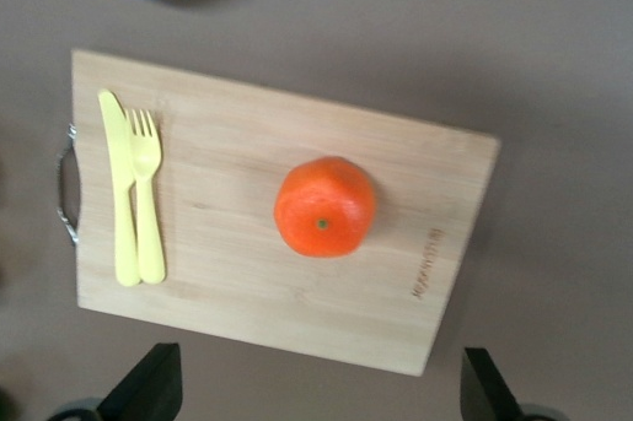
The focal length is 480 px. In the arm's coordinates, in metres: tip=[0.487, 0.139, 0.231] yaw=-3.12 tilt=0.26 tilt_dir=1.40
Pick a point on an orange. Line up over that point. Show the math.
Orange: at (325, 209)
Where the gripper would land: (349, 195)
Error right in the picture: about -0.017 m
Error up in the picture: about -0.009 m
Picture right, in the arm's axes = (cos(yaw), sin(yaw)) = (cos(-3.12), sin(-3.12)) = (-1.000, -0.022)
Picture up, in the arm's axes = (-sin(yaw), cos(yaw)) = (0.022, -1.000)
Move = error right * picture right + error up * picture up = -0.017 * (-1.000, -0.022) + (-0.009) * (0.022, -1.000) = (0.017, 0.009) m
Goal = tip + move = (0.487, 0.139) + (0.017, 0.009) = (0.504, 0.148) m
Length of the move = sqrt(0.017^2 + 0.009^2) = 0.019 m
Lined up already (within 0.02 m)? 0.019 < 0.02, so yes
